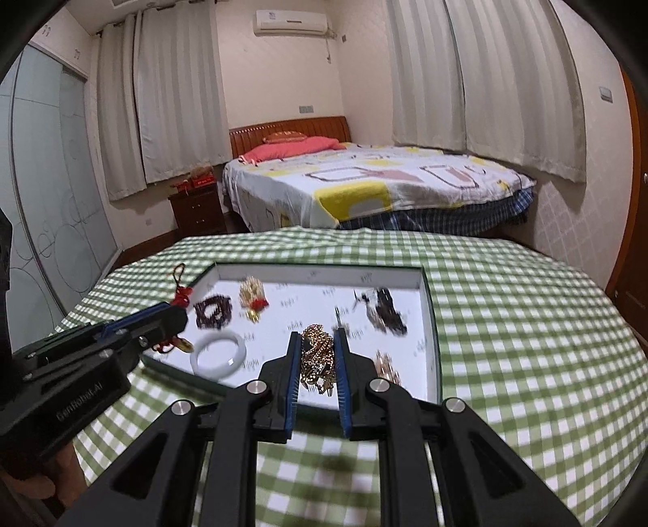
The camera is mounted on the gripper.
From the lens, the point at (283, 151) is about 1948 mm away.
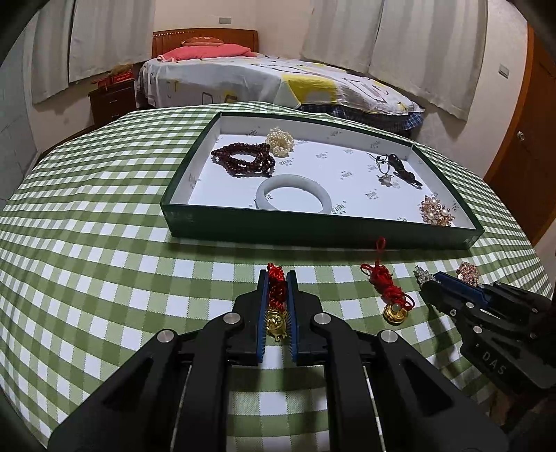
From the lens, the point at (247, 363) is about 60 mm away.
